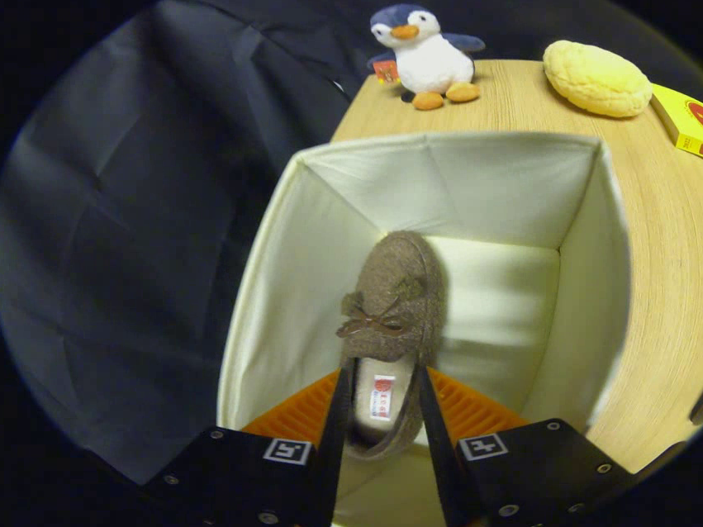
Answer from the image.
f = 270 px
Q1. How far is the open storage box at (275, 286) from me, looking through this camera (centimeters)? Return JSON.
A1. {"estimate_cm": 17.9}

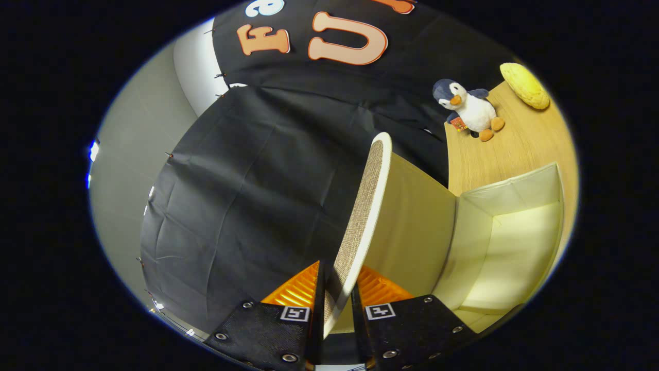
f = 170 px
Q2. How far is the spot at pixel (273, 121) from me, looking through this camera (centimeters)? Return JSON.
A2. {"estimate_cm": 88.8}

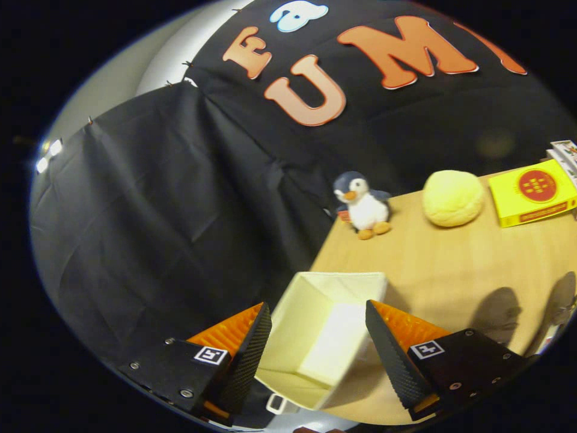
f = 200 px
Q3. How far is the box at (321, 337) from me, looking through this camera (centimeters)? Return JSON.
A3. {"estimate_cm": 37.4}

